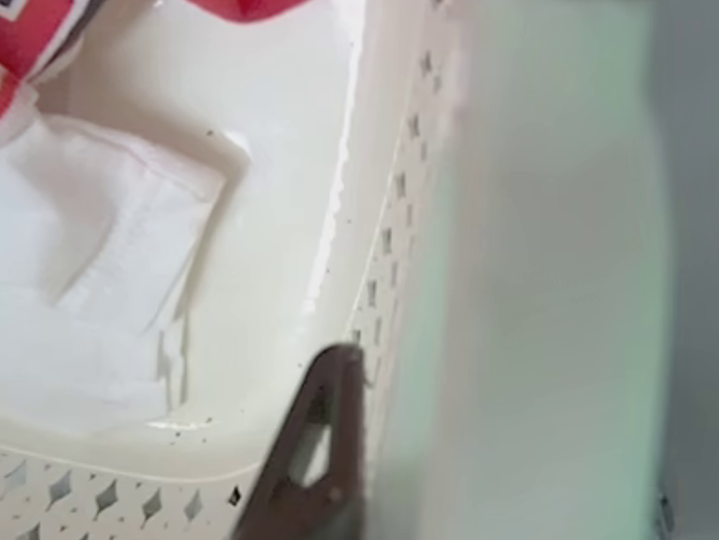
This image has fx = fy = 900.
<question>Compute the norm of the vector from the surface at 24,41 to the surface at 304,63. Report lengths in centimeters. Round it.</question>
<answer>Best guess: 6 cm.</answer>
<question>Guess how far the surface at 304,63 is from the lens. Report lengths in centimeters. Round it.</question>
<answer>21 cm from the camera.</answer>
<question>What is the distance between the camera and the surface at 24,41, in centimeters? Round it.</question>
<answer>It's about 20 cm away.</answer>
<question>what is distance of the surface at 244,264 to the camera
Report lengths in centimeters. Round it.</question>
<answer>That's 23 cm.</answer>
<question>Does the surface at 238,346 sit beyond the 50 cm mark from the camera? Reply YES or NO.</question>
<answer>NO</answer>
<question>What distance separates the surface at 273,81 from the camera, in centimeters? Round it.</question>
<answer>Around 21 cm.</answer>
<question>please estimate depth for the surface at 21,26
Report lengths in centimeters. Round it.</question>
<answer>19 cm from the camera.</answer>
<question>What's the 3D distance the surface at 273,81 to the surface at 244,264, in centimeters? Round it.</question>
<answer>5 cm</answer>
